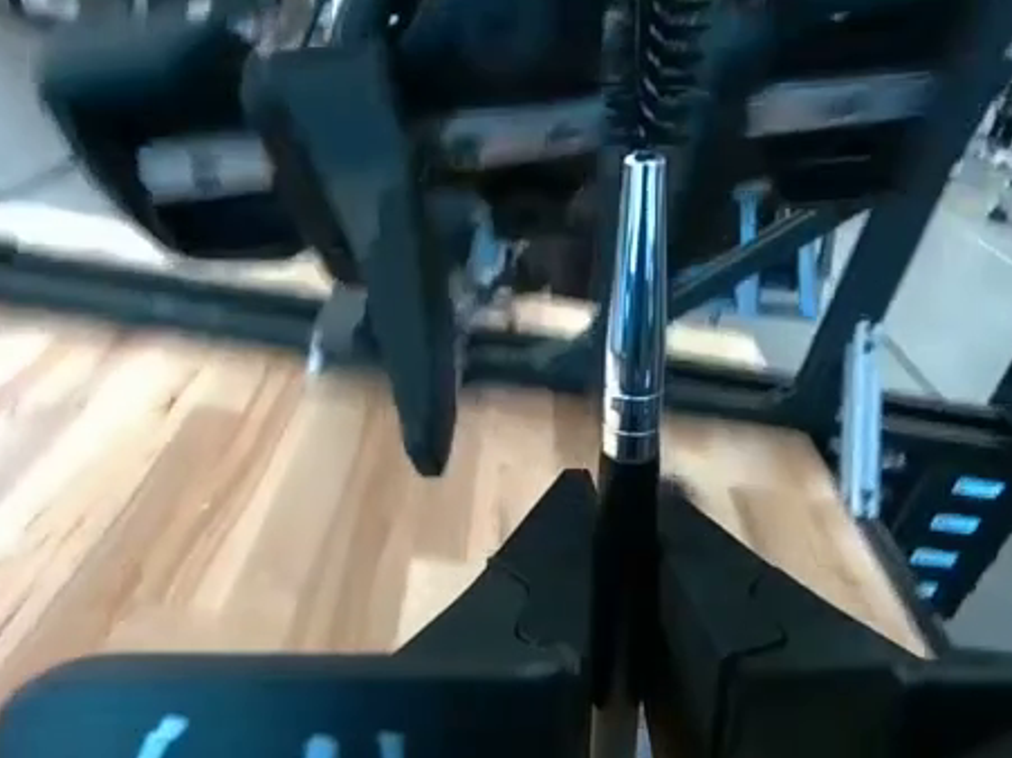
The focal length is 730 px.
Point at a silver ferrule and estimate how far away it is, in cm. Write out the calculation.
Position in the image: (633, 371)
Edge pixels: (631, 461), (644, 152)
Size in pixels = √((644 − 631)² + (461 − 152)²) = 309 px
Real size ≈ 3.5 cm
Depth = focal length × real size / size in pixels = 730 × 3.5 / 309 = 8.3 cm
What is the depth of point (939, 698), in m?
0.036
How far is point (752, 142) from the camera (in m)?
0.157
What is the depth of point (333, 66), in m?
0.135
